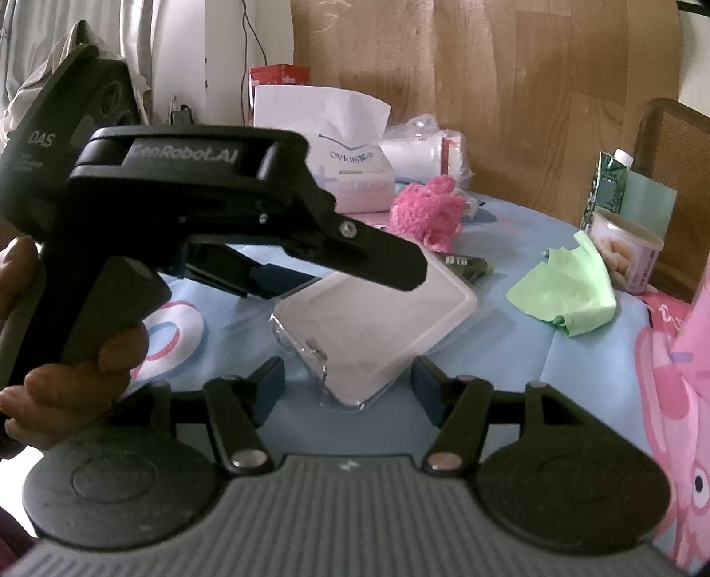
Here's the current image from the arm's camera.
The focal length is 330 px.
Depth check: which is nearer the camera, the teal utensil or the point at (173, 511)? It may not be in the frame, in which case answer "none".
none
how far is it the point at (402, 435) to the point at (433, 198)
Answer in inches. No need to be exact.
~7 in.
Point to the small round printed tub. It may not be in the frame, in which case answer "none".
(630, 249)
